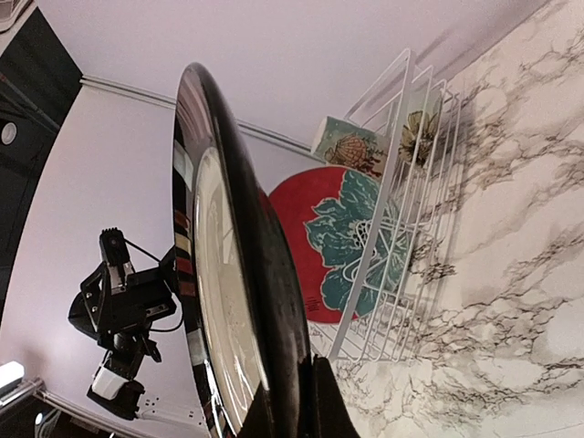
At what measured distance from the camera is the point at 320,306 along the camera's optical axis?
0.407 m

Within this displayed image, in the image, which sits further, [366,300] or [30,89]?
[30,89]

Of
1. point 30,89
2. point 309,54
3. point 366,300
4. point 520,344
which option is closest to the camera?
point 520,344

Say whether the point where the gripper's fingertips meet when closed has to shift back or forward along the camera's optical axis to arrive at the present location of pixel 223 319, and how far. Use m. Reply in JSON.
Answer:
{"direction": "forward", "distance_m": 0.084}

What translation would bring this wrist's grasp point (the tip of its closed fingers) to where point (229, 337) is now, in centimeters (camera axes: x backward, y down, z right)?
(-7.5, 1.7, -3.2)

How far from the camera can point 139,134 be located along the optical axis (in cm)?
89.0

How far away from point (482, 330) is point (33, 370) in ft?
3.823

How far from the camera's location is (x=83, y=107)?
34.10 inches

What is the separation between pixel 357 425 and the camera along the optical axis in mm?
371

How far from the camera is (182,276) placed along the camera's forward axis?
8.72 inches

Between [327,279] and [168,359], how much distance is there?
596mm

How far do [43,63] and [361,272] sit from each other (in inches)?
127.47

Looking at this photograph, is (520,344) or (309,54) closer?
(520,344)

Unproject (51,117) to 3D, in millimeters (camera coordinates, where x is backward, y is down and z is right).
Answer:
(-2383, -966, -2273)

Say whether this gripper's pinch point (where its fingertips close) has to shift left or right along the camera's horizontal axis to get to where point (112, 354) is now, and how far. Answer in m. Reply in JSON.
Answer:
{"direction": "left", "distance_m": 0.273}

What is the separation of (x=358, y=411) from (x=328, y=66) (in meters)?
0.598

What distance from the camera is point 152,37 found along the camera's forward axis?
60.2 cm

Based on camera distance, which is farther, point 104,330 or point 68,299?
point 68,299

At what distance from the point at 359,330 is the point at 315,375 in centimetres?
45.5

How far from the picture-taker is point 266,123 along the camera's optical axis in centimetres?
88.4

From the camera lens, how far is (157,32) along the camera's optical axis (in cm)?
58.0

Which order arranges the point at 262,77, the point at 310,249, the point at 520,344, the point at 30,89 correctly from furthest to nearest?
the point at 30,89
the point at 262,77
the point at 310,249
the point at 520,344

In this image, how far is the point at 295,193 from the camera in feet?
1.402

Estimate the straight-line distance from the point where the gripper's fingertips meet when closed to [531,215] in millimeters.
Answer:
267

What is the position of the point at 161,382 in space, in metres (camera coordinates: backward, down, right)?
(-0.749, 0.465, -0.345)

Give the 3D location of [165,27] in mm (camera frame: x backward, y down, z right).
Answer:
(-560, -404, -255)

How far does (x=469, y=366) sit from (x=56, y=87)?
3.510 metres
